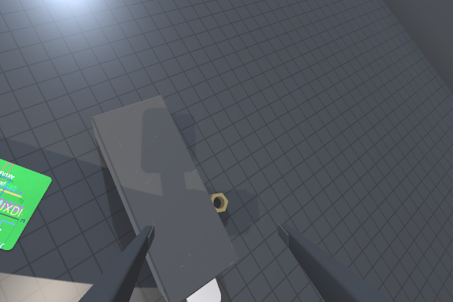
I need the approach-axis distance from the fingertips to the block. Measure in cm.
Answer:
2.9 cm
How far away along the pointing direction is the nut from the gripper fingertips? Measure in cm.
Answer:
8.6 cm
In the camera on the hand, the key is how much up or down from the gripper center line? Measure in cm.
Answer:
8.0 cm down
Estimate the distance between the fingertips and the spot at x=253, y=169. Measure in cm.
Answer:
12.3 cm
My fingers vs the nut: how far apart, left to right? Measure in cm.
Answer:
1.2 cm right
